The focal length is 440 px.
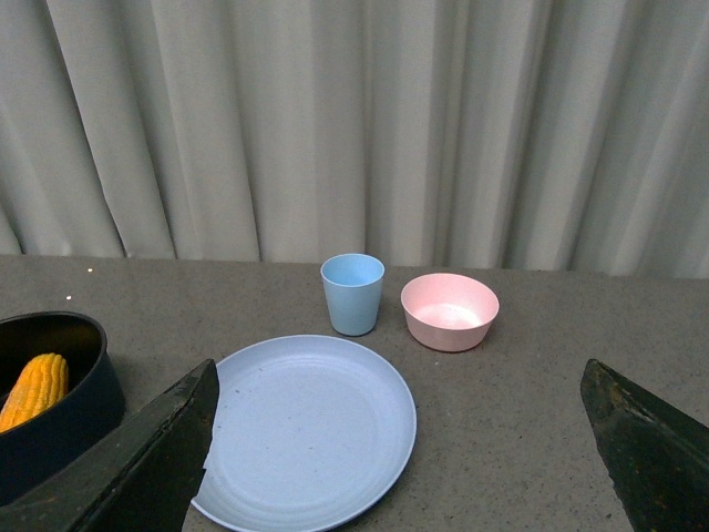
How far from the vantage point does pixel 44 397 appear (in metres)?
0.41

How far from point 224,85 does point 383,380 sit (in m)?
0.43

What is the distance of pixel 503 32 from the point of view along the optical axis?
21.63 inches

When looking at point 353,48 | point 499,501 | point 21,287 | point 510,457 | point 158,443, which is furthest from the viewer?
point 21,287

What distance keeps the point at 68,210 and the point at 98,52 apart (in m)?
0.26

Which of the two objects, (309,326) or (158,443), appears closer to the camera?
(158,443)

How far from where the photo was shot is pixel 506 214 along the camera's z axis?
0.67 meters

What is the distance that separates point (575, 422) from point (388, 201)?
39.2 centimetres

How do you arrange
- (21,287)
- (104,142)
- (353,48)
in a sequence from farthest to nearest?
(21,287) → (104,142) → (353,48)

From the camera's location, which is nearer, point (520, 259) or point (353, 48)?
point (353, 48)

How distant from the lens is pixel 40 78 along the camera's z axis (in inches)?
22.93

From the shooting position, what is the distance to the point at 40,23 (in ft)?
1.83

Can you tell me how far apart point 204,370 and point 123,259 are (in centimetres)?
73.3

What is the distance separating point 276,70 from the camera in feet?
1.87

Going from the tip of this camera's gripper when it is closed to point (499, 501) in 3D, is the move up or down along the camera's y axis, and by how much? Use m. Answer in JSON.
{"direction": "down", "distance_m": 0.170}

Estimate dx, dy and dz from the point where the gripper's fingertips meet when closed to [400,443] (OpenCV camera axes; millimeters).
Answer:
(33, 133, 296)

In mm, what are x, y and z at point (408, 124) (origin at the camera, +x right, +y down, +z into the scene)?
(73, -202, 606)

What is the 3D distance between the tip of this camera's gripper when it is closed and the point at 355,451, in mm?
333

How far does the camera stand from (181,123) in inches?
23.37

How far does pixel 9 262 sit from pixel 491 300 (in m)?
0.78

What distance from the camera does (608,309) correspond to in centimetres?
60.3

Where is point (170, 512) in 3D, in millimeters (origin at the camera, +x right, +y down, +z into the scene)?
(-33, 44, 79)

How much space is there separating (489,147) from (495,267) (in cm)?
19.7

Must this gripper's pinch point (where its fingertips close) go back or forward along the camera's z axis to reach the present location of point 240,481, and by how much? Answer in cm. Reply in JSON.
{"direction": "forward", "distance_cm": 27.7}

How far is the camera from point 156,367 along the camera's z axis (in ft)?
1.68

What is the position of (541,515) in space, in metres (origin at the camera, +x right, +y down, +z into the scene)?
(0.151, 0.199, 0.355)
